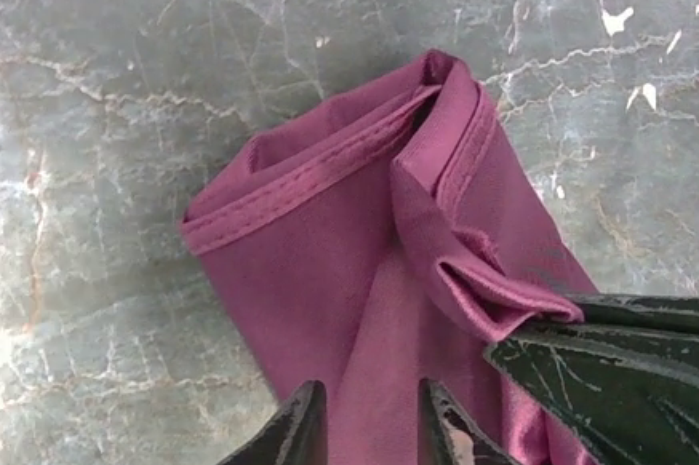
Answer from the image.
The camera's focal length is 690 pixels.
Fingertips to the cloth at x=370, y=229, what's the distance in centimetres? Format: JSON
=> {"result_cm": 4.5}
